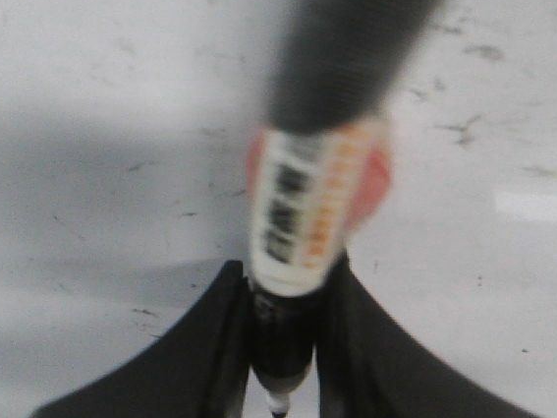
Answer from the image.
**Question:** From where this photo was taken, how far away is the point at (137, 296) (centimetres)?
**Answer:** Roughly 14.2 cm from the viewpoint.

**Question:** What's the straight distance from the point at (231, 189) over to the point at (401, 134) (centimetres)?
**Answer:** My estimate is 4.0 cm.

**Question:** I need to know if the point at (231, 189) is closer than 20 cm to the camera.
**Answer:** yes

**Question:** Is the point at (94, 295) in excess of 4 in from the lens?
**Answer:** yes

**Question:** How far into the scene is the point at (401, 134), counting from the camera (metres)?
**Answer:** Somewhere near 0.097 m.

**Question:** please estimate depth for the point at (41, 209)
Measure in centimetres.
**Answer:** Around 12.3 cm.

